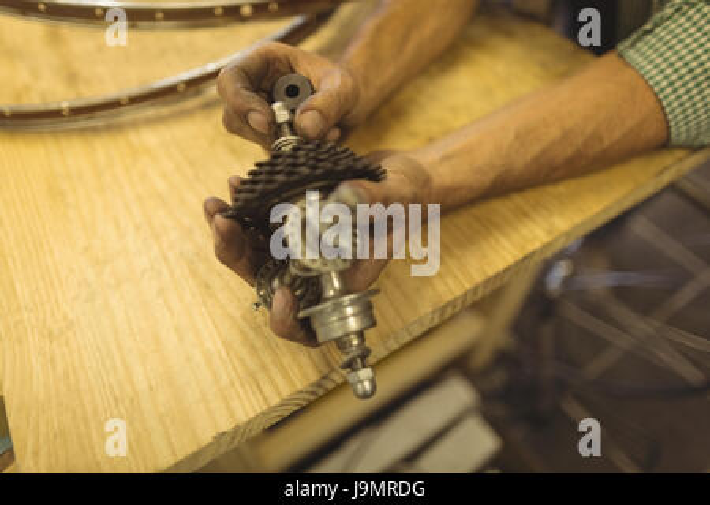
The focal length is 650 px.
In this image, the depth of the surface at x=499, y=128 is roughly 18.0 inches.
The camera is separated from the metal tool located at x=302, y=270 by 13.0 inches.
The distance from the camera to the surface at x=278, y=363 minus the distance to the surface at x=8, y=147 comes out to -3.4 inches.
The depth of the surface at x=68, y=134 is 18.6 inches.
